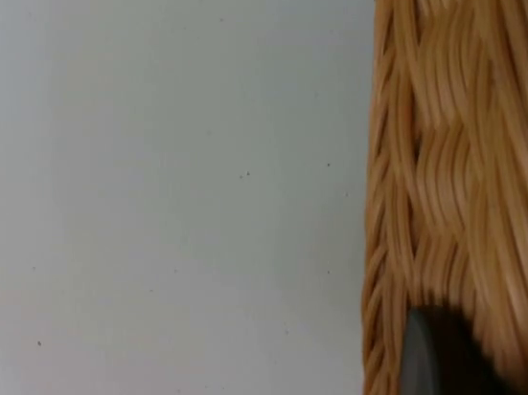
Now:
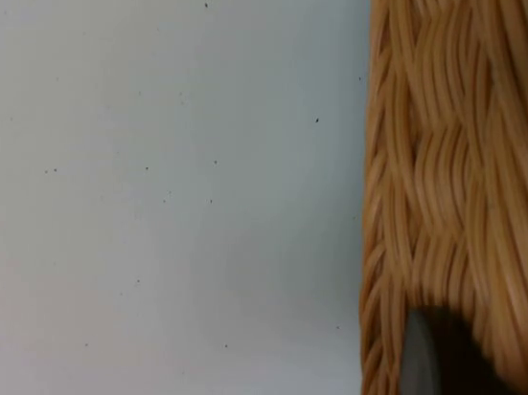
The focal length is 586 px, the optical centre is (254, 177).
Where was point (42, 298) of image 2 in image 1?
[247, 288]
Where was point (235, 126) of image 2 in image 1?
hidden
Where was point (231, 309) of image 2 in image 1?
hidden
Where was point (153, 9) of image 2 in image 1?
[324, 7]
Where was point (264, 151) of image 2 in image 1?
hidden
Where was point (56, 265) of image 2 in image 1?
[255, 257]
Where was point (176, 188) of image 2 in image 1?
[357, 179]
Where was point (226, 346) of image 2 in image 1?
hidden
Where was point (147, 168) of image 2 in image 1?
[328, 162]
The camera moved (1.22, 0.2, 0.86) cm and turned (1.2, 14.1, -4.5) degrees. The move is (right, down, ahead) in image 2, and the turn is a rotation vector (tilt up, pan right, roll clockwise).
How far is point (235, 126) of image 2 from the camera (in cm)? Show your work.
In image 1: hidden, so can't triangulate
Estimated depth ≈ 23.5 cm
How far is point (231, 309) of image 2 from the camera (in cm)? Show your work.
In image 1: hidden, so can't triangulate
Estimated depth ≈ 23.9 cm
